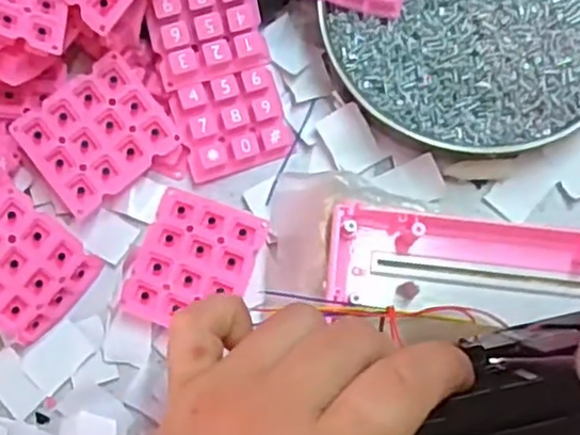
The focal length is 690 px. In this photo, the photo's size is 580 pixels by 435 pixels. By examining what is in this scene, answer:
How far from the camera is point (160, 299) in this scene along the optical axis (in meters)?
0.29

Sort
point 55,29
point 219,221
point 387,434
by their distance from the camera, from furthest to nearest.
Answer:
1. point 219,221
2. point 55,29
3. point 387,434

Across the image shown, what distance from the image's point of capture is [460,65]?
1.084ft

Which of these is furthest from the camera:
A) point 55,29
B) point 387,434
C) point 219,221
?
point 219,221

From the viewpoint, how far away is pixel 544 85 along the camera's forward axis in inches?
12.62

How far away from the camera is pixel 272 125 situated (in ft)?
1.06

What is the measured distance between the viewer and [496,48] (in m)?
0.33

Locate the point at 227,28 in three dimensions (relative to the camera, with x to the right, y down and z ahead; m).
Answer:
(-0.028, -0.083, 0.308)

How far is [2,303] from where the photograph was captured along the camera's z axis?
0.28m

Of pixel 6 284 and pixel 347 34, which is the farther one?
pixel 347 34

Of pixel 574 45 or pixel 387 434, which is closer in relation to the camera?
pixel 387 434

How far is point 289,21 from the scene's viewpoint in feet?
1.10

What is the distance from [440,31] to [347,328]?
16.9 cm

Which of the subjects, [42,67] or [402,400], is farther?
[42,67]

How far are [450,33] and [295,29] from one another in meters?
0.07

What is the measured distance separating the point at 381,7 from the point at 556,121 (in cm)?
9.0

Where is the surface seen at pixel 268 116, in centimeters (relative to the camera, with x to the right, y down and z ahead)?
(-1.1, -4.6, 32.1)

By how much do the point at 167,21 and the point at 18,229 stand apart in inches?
4.38

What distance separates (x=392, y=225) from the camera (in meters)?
0.29

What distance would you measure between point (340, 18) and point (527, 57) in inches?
3.26

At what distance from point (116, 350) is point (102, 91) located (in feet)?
0.38

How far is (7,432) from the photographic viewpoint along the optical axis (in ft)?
0.92

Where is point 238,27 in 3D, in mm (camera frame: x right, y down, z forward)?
(-24, -83, 310)
